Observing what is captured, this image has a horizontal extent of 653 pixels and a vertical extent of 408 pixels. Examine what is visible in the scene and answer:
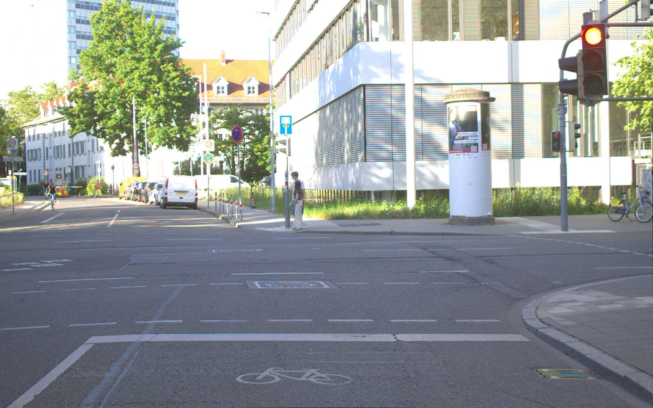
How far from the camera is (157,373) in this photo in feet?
30.6

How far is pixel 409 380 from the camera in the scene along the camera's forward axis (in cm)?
926

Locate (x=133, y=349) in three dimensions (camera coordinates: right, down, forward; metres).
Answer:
(-1.76, 1.37, 10.73)

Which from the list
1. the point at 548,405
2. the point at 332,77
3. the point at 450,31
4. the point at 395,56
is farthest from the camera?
the point at 332,77

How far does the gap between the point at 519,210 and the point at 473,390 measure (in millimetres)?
32062

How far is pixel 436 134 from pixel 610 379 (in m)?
38.1

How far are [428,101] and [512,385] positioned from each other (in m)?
38.7

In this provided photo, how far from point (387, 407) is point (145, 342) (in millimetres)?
3743

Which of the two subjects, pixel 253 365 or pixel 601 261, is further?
pixel 601 261

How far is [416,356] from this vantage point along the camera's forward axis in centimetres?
1048

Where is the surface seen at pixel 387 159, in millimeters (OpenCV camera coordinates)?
(2539, -1632, 47062)

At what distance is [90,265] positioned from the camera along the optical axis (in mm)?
21394

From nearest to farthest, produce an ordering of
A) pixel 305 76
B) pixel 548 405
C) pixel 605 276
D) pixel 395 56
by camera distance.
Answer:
pixel 548 405
pixel 605 276
pixel 395 56
pixel 305 76

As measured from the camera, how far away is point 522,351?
35.9 feet

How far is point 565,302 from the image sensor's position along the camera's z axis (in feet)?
48.1

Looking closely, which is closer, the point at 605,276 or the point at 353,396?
the point at 353,396

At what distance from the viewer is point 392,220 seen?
128ft

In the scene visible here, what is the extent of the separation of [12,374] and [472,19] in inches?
1569

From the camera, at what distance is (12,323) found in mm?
13122

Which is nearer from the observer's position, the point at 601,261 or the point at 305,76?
the point at 601,261

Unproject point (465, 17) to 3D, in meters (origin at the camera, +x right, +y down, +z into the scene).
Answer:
(6.33, -8.15, 52.24)

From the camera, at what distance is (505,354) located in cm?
1060

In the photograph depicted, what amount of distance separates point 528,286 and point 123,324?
6.55 meters
